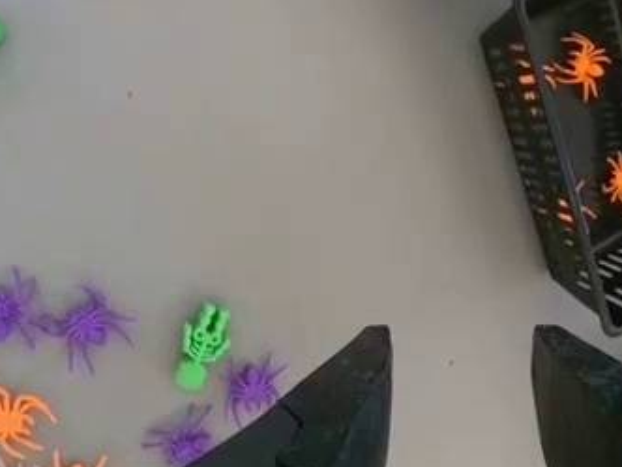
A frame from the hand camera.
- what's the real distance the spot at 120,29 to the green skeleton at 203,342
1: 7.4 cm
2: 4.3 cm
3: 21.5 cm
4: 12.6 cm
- 4
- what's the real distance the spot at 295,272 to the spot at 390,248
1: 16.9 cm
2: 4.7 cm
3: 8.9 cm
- 2
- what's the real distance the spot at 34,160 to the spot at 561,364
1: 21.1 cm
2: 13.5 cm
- 1
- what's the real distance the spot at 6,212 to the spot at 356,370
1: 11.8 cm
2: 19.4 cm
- 2
